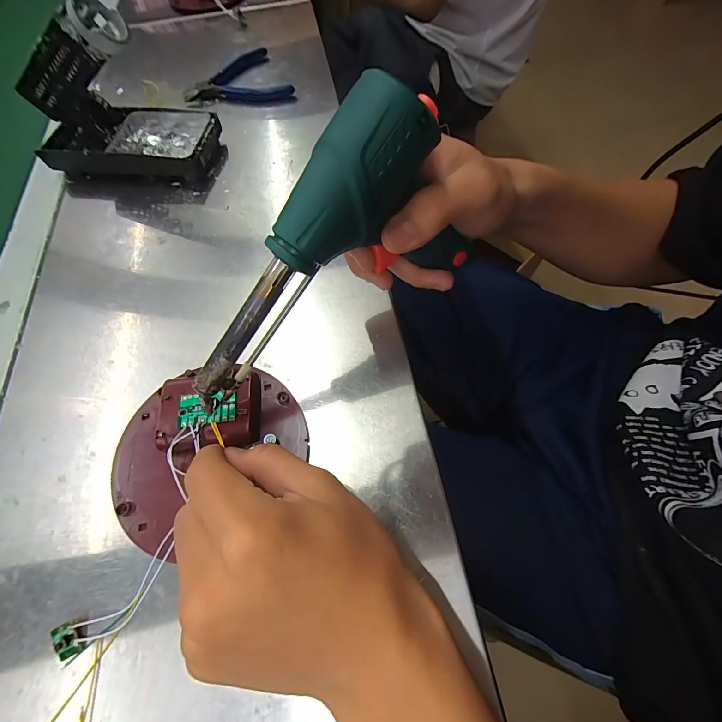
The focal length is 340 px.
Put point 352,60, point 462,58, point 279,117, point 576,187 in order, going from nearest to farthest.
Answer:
point 576,187, point 279,117, point 462,58, point 352,60

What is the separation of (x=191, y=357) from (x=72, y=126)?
0.285 meters

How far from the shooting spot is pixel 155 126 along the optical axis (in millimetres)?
369

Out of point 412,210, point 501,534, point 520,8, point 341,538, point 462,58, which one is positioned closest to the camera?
point 341,538

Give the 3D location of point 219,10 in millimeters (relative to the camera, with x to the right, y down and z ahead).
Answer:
(-217, -535, 513)

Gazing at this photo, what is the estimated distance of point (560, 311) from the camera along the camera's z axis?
40.6 centimetres

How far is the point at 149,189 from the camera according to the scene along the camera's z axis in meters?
0.340

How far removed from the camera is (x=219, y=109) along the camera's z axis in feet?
1.318

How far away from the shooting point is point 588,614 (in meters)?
0.270

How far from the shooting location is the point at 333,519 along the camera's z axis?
0.139 metres

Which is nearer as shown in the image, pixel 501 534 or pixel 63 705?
pixel 63 705

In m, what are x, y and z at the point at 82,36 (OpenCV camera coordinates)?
(-0.215, -0.251, 0.260)

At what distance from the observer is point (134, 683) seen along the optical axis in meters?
0.172

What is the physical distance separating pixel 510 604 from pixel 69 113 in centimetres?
61.1

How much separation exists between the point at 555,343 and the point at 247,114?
0.439m

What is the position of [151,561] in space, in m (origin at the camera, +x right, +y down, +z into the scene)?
(-0.117, 0.112, 0.188)

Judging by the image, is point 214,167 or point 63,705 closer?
point 63,705

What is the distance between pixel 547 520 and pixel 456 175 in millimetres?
293

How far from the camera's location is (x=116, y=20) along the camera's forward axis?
0.272m

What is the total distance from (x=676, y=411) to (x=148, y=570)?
38.9 centimetres

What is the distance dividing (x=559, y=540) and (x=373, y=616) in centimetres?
23.9

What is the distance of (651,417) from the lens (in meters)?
0.271

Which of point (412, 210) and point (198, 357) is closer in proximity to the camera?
point (412, 210)
